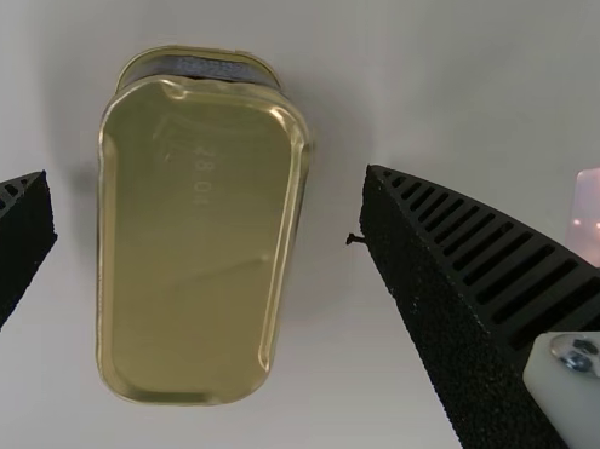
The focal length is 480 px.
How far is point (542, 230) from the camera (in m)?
0.185
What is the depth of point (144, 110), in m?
0.108
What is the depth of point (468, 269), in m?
0.081
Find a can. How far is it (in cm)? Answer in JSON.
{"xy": [204, 145], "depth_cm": 11.2}
